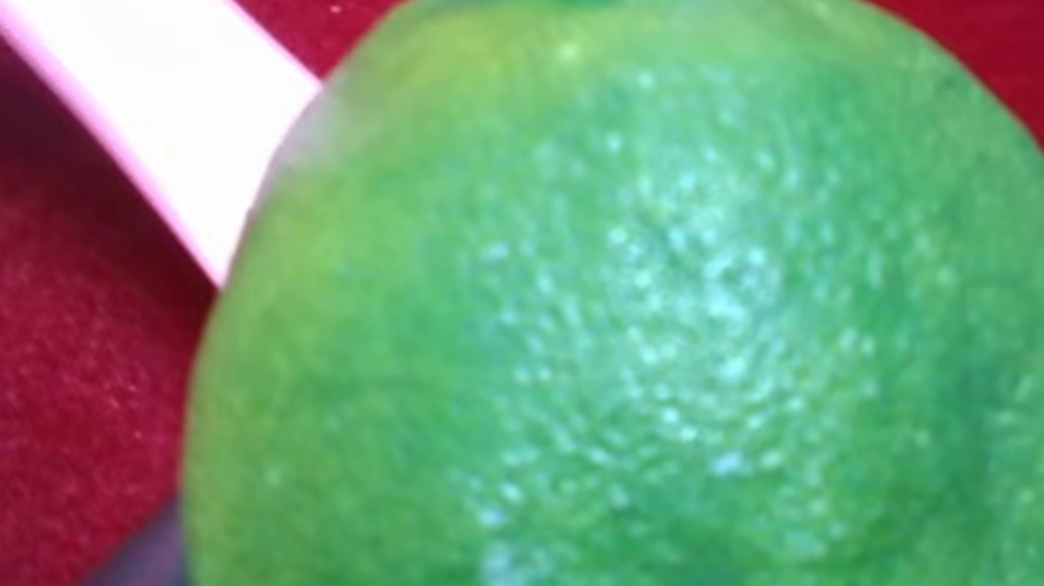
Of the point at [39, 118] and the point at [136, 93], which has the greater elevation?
the point at [136, 93]

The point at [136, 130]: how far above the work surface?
around 61 mm

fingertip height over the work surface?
around 82 mm

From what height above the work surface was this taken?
around 201 mm

